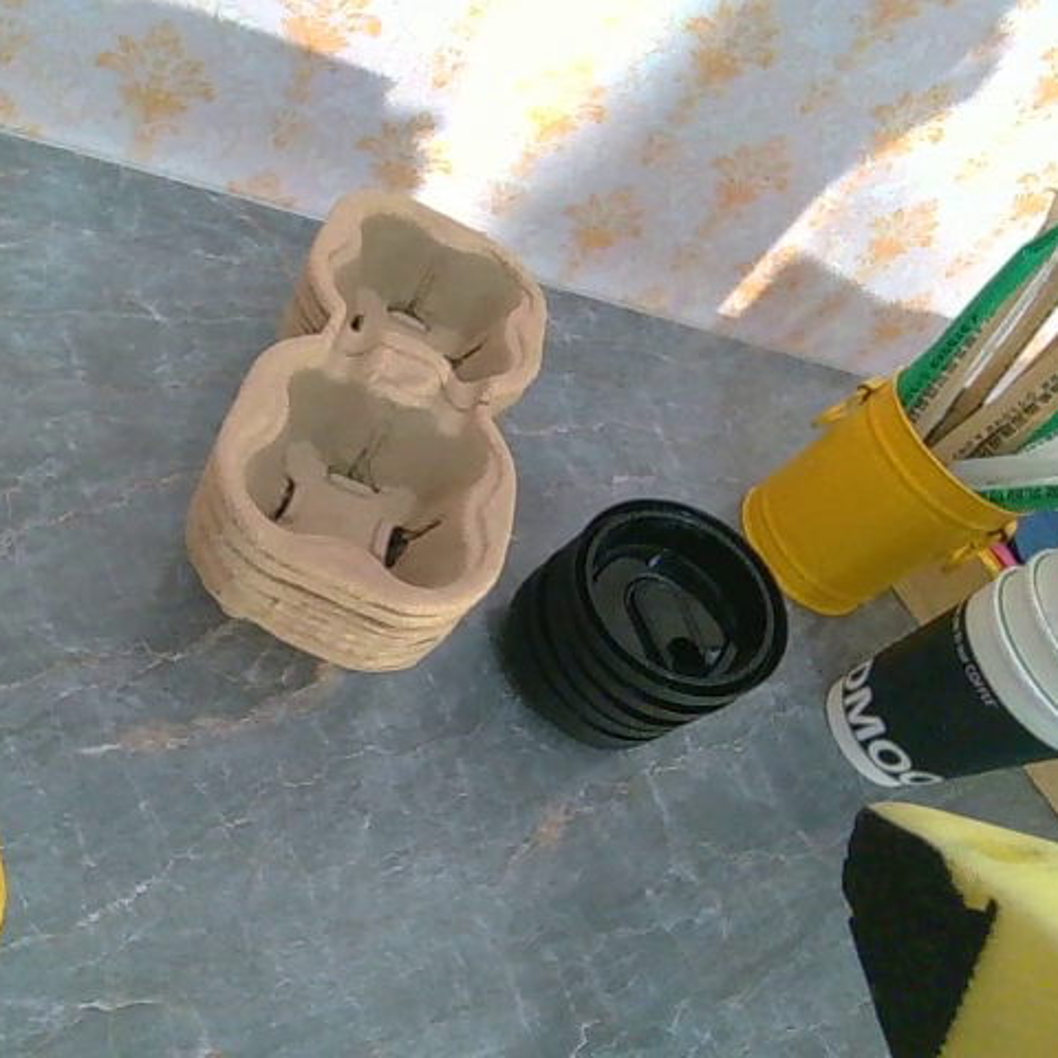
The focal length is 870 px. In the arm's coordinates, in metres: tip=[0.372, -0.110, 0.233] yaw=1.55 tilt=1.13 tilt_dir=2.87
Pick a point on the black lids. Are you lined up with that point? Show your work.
Black lids: pixel (649, 622)
Spot straight below the gripper: (95, 1034)
Error right in the image ≈ 0.177 m
Error up in the image ≈ 0.145 m
Image right, in the arm's axes = (cos(yaw), sin(yaw)) = (cos(1.55), sin(1.55)) = (0.021, 1.000)
Image up, in the arm's axes = (-sin(yaw), cos(yaw)) = (-1.000, 0.021)
Move = error right × image right + error up × image up = 0.177 × (0.021, 1.000) + 0.145 × (-1.000, 0.021) = (-0.141, 0.180) m
New position = tip + move = (0.372, -0.110) + (-0.141, 0.180) = (0.231, 0.070) m
Length of the move = √((-0.141)² + 0.180²) = 0.229 m
Lined up (within 0.02 m)? 0.229 ≥ 0.02, so no
